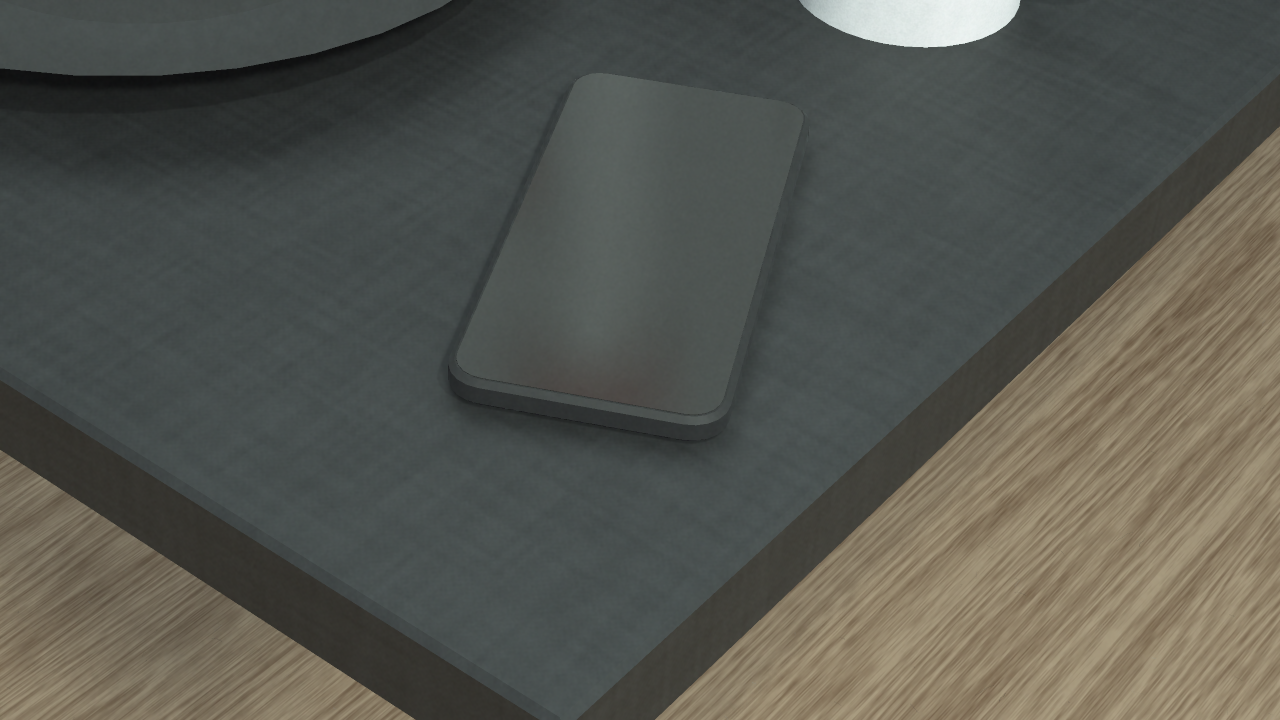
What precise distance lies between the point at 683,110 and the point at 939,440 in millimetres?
128

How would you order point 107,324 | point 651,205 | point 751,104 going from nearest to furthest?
1. point 107,324
2. point 651,205
3. point 751,104

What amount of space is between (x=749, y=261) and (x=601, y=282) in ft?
0.134

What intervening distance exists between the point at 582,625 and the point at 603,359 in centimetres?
8.5

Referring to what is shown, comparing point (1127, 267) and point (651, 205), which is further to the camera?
point (1127, 267)

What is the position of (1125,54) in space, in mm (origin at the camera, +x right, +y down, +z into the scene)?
(151, -95, 733)

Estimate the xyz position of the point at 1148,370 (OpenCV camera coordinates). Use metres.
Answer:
(0.365, 0.008, 1.691)

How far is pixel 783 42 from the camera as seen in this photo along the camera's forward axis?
72.8 cm

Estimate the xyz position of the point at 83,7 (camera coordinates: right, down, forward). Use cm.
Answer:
(-16.9, -10.7, 71.5)

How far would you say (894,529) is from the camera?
1.549 meters

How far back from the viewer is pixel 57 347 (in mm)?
597

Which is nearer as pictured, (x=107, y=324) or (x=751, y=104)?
(x=107, y=324)

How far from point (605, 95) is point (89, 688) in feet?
2.736

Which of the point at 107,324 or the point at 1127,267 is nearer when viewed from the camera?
the point at 107,324

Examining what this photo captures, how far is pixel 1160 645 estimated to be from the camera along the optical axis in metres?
1.479

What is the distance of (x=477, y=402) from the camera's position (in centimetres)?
58.6

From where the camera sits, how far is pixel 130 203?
0.646m

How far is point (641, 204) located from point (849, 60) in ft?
0.368

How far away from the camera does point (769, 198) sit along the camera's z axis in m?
0.649

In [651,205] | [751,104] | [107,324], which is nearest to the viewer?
[107,324]

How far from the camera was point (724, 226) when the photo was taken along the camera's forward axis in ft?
2.092

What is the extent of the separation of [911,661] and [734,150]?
0.841 meters

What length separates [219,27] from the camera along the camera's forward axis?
2.307ft
